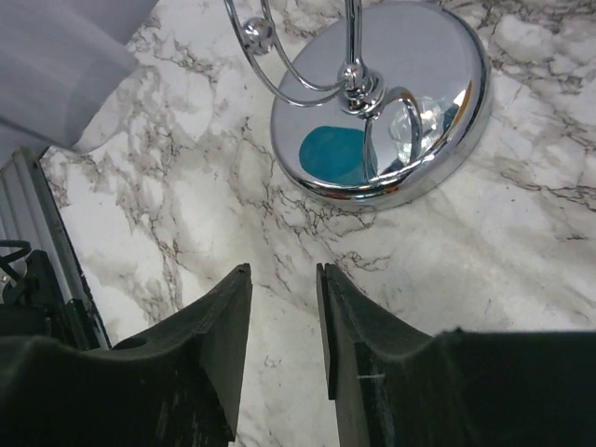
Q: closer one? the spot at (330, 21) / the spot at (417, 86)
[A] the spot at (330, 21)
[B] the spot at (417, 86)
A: B
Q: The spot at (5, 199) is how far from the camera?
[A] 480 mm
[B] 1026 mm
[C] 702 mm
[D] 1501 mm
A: A
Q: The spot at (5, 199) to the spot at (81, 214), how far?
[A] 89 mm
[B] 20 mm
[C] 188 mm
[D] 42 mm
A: C
